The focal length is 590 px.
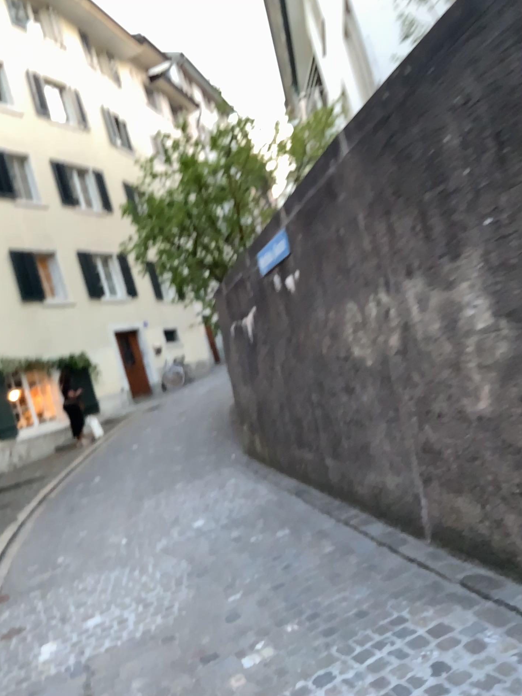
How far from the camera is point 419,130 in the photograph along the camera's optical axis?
2.79 m

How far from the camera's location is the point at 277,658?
2.66 metres

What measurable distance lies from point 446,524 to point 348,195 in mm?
1961

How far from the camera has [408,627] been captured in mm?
2598

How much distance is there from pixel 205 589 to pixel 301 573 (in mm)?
630

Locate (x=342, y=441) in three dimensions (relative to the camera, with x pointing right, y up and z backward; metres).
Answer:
(0.60, -0.69, -4.32)

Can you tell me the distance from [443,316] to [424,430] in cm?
69

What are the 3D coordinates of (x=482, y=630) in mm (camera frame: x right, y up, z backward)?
(916, -1170, -2446)

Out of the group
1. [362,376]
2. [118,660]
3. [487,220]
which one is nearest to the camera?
[487,220]

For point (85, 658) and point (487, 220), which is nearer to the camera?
point (487, 220)

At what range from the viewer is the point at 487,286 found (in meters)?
2.55

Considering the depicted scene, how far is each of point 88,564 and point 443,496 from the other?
303 centimetres

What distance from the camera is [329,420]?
4.50m

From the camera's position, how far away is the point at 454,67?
98.6 inches

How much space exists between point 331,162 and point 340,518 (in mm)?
2439

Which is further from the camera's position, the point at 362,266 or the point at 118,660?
the point at 362,266

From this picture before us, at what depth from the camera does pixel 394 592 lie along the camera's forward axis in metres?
2.95

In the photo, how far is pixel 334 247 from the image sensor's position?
3.88 meters

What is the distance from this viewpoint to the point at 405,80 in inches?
112

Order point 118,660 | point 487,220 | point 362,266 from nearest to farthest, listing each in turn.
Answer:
1. point 487,220
2. point 118,660
3. point 362,266

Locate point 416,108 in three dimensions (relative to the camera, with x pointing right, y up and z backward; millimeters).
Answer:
(740, 1141, -2782)

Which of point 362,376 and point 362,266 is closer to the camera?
point 362,266

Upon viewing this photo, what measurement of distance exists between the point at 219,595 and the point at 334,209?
249cm
